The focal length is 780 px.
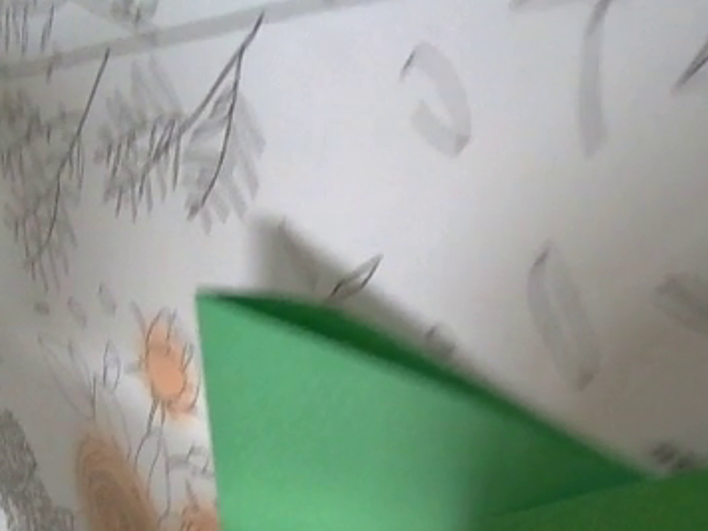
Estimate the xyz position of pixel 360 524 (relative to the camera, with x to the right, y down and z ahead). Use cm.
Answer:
(0.1, 3.1, 9.1)

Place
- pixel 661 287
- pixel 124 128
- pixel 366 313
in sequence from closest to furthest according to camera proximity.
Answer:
pixel 661 287
pixel 366 313
pixel 124 128

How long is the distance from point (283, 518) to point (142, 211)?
0.057 meters

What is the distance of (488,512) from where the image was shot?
0.078 metres

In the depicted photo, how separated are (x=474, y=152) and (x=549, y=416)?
27mm

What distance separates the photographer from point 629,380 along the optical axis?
0.217 feet

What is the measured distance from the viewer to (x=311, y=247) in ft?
0.320

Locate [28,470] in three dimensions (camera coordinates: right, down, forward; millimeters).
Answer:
(-85, 54, 210)

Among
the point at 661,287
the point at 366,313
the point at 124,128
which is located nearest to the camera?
the point at 661,287

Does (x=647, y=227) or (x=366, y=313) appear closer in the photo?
(x=647, y=227)

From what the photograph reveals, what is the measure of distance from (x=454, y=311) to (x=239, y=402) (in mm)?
32

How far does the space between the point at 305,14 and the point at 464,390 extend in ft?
0.148

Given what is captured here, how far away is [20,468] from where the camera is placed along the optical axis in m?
0.216

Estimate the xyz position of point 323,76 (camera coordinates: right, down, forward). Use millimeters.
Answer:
(-3, -21, 90)

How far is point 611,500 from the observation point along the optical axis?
66mm

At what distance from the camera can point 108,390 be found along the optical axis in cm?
15.7

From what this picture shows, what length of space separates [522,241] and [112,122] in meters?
0.081

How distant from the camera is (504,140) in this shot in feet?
0.237

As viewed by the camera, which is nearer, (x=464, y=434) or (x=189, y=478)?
(x=464, y=434)

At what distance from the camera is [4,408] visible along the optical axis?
0.213 m

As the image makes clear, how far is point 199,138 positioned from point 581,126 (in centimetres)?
6.2

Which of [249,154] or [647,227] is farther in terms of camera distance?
[249,154]

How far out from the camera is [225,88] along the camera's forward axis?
105 millimetres
